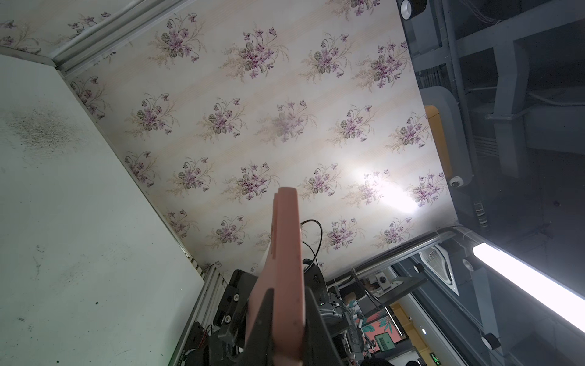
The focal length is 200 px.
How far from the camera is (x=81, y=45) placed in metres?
0.560

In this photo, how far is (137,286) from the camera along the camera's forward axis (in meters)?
0.483

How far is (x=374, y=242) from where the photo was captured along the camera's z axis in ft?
2.717

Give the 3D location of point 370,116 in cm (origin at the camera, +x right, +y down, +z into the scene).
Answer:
(28.2, -20.6, 70.8)

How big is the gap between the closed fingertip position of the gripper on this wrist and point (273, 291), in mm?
13

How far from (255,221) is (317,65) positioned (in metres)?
0.550

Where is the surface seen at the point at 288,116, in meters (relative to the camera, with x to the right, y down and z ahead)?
(0.002, -0.199, 0.688)

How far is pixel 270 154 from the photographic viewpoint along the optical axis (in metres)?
0.717

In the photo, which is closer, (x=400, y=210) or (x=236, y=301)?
(x=236, y=301)

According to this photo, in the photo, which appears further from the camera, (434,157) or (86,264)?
(434,157)

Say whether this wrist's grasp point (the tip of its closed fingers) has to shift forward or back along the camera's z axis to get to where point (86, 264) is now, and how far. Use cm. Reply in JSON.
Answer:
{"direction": "forward", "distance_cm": 31.3}

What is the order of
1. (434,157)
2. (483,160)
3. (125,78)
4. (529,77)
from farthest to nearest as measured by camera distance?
(483,160)
(529,77)
(434,157)
(125,78)

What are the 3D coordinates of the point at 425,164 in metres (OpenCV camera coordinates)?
(0.510, -0.057, 0.763)

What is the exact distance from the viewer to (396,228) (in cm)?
81.8

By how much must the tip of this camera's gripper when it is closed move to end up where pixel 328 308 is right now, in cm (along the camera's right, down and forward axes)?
(9.5, 23.0, 38.7)

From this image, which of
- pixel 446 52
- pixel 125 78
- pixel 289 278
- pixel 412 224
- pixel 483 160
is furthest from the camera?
pixel 483 160

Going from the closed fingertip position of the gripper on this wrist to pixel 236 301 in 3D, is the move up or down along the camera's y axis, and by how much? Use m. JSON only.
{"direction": "down", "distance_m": 0.090}

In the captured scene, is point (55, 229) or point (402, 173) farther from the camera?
point (402, 173)

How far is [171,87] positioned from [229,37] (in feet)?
0.746

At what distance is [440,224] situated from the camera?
819mm

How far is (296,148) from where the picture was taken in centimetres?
71.8

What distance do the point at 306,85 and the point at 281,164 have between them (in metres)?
0.256

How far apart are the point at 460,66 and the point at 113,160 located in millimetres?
2715

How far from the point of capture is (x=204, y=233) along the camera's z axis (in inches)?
30.42

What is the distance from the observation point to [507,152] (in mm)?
1881

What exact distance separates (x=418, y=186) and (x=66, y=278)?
3.266 feet

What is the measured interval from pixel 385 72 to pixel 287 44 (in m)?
0.329
